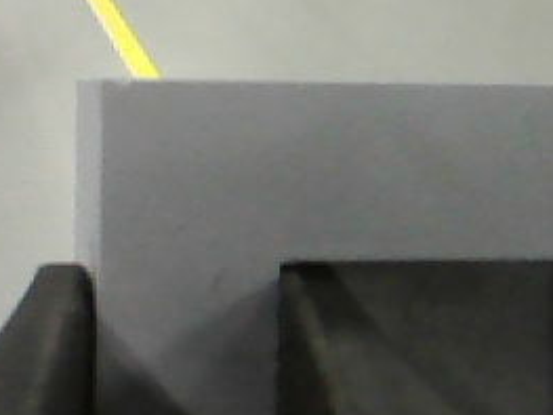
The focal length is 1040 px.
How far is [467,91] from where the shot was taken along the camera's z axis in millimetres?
118

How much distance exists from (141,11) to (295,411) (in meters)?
2.227

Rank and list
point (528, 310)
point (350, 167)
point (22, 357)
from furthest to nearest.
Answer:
point (528, 310) > point (350, 167) > point (22, 357)

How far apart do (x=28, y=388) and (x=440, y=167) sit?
0.172ft

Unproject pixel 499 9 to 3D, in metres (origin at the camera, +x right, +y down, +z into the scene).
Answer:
(0.553, -0.492, 2.583)

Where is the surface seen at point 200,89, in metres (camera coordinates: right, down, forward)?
(-0.008, -0.013, 0.112)

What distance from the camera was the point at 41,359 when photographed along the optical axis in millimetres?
94

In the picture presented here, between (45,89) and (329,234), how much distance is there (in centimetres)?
187.2

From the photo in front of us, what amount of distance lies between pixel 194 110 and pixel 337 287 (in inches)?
0.94

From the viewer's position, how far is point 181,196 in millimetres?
111

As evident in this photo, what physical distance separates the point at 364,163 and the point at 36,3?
219.4 cm

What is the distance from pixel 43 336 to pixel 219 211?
0.080 feet

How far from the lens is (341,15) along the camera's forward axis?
248.6 cm

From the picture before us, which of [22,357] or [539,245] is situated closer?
[22,357]

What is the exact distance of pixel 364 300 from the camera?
5.15 inches

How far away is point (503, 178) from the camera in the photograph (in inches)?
4.69

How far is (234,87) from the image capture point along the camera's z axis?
0.364 ft

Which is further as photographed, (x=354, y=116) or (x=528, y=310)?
(x=528, y=310)

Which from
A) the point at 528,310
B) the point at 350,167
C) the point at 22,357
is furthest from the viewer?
the point at 528,310

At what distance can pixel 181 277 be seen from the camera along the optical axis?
113 millimetres

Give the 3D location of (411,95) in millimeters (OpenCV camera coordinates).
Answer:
(15, -12, 116)

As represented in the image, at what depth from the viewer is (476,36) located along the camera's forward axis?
245.0 cm
